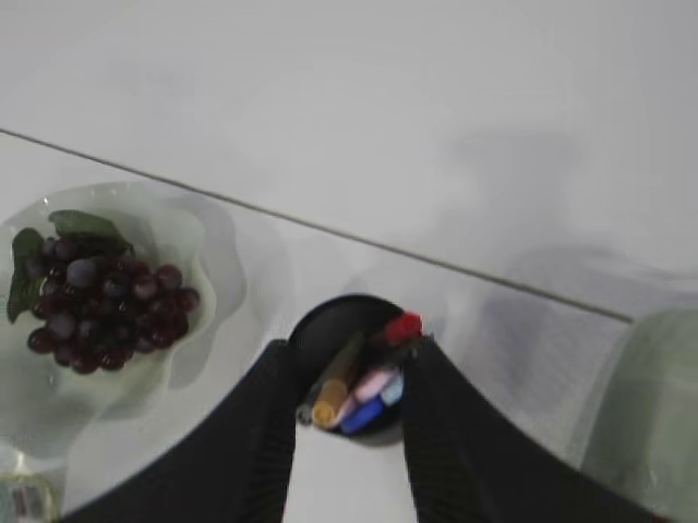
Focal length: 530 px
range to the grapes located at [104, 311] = 36.8 cm
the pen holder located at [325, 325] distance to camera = 32.0 cm
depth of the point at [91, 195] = 45.0 cm
